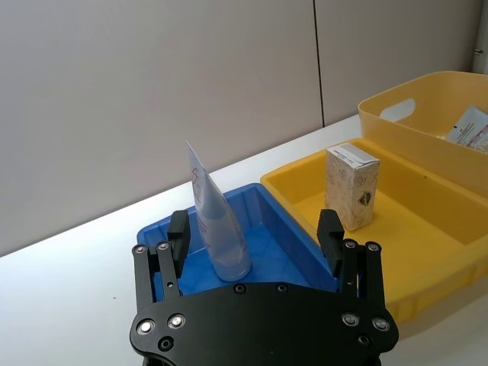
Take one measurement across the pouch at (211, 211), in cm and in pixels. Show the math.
Physical size ≈ 3.1 cm
Opposite edges: (198, 217), (229, 204)
Size in the image = sqrt((229 - 198)^2 + (217 - 204)^2) = 34 px
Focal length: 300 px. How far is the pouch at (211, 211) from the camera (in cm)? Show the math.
Depth = focal length * physical size / size in the image = 300 * 3.1 / 34 = 27.4 cm
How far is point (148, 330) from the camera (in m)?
0.11
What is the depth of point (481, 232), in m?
0.30
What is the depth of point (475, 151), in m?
0.28
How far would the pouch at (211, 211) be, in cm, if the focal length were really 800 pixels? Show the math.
Depth = focal length * physical size / size in the image = 800 * 3.1 / 34 = 72.9 cm
